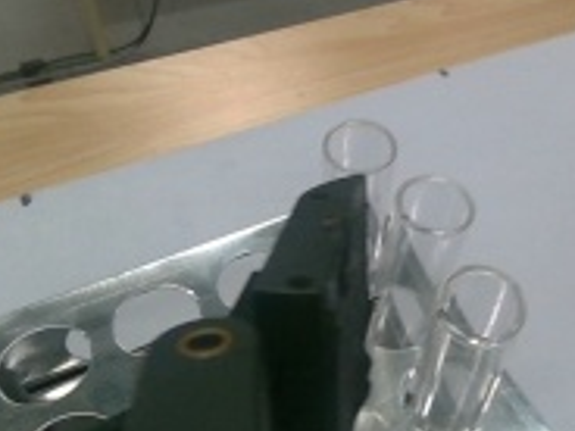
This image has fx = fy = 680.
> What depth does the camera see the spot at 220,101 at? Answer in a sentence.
Looking through the camera, the spot at 220,101 is about 0.364 m away.
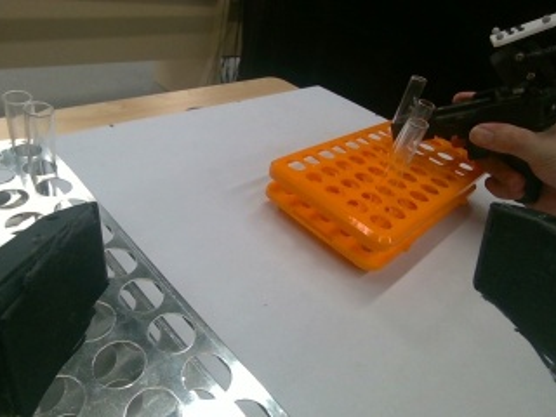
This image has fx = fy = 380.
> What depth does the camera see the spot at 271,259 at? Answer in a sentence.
Looking through the camera, the spot at 271,259 is about 0.305 m away.
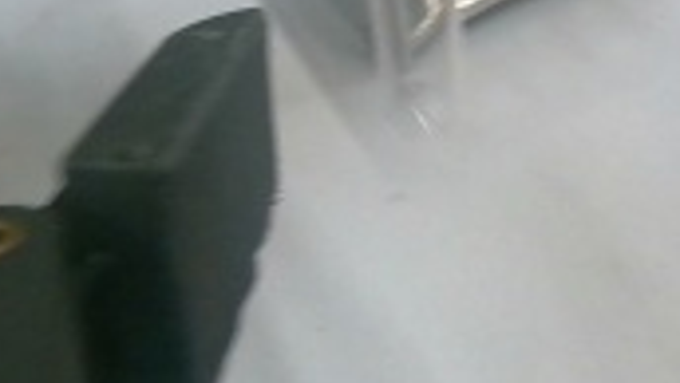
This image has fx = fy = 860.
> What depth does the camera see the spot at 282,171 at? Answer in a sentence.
Looking through the camera, the spot at 282,171 is about 0.262 m away.
